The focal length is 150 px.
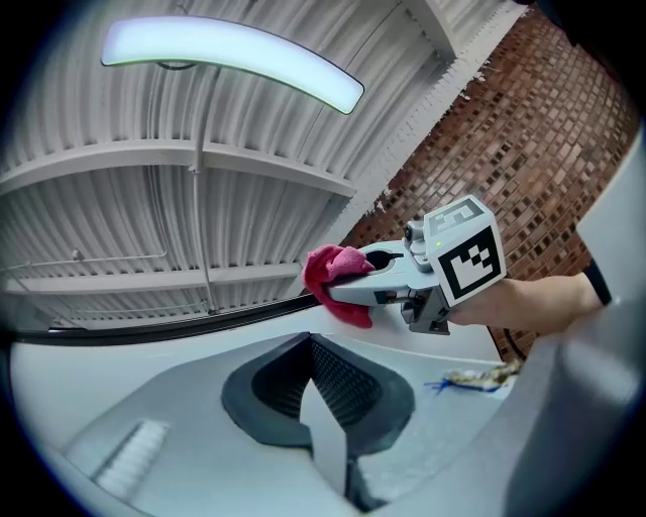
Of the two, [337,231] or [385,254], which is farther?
[337,231]

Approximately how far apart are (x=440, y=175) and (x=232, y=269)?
2.229 metres

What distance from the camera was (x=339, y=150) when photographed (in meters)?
1.124

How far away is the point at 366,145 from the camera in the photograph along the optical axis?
115.5cm

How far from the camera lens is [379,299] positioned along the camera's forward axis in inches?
5.86

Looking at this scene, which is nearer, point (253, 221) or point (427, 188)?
point (427, 188)

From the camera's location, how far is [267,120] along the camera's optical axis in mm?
738

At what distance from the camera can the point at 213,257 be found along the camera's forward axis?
58.40 inches

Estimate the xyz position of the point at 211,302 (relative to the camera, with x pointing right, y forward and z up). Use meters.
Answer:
(-1.521, 1.711, -0.607)

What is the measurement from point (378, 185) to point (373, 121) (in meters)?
0.547

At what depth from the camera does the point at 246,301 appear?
2.692 metres

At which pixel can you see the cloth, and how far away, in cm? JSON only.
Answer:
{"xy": [319, 270], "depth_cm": 16.4}

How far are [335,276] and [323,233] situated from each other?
65.36 inches

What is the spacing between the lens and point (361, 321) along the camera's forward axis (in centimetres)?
17.7

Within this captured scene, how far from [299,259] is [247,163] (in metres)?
1.581

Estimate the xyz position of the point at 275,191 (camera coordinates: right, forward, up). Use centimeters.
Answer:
(-42.9, 119.9, 55.6)

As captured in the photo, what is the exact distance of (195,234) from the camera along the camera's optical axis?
114.4cm

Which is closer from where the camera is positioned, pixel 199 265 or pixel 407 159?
pixel 407 159
